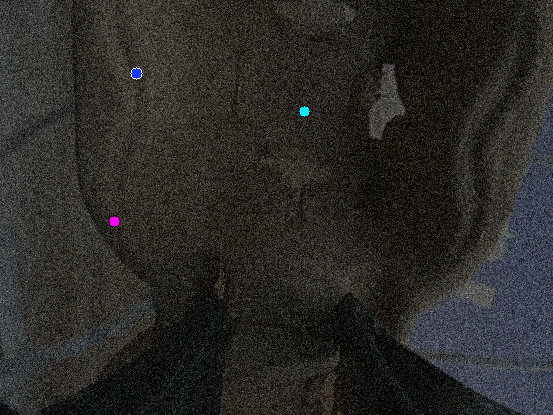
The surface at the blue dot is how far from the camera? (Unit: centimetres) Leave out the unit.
12.0
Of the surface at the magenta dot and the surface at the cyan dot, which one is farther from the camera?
surface at the cyan dot
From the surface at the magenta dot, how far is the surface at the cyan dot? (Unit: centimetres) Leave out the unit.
6.1
